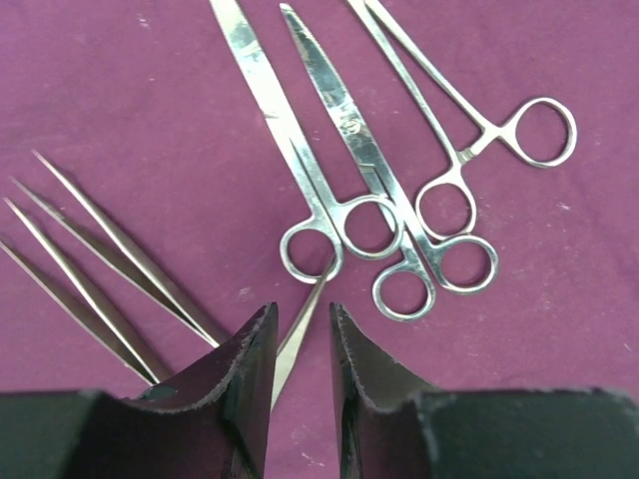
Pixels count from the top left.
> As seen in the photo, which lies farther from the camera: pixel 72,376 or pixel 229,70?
pixel 72,376
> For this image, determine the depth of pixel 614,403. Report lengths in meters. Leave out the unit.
0.033
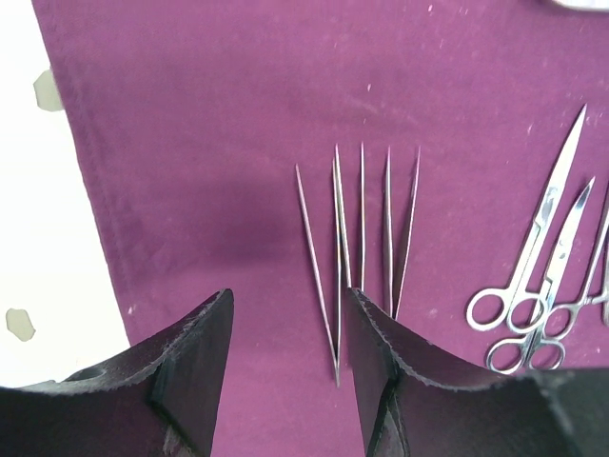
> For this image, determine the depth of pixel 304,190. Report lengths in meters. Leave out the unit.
0.181
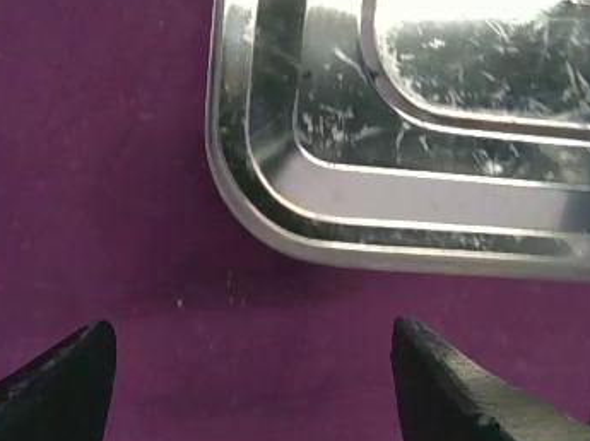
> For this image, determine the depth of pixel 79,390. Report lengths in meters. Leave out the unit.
0.122
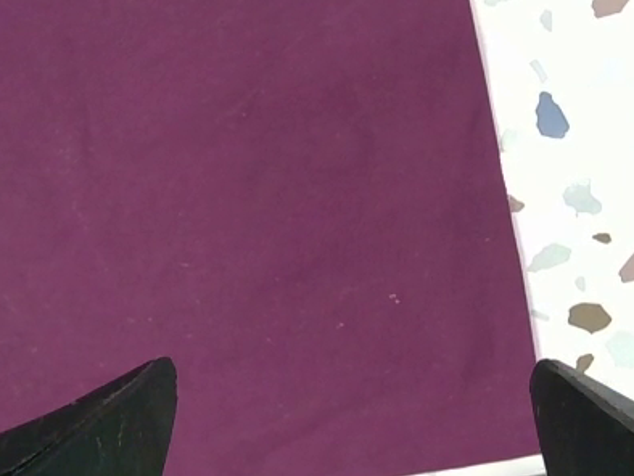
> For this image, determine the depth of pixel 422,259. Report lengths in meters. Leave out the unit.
0.297
